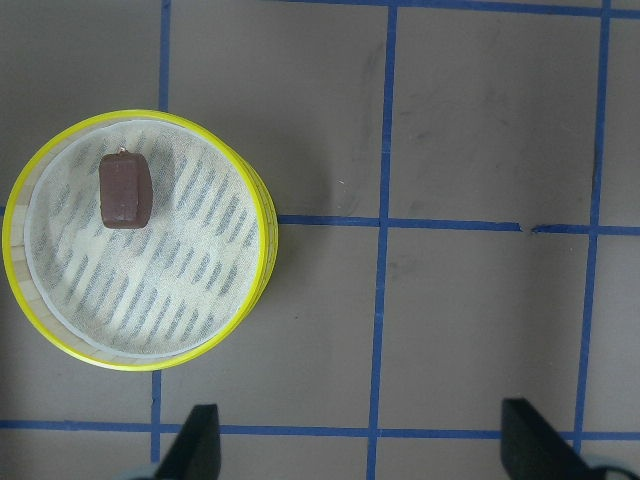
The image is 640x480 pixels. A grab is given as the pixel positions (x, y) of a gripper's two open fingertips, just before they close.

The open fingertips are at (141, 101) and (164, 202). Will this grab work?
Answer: No

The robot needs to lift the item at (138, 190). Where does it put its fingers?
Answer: [[128, 140], [137, 241]]

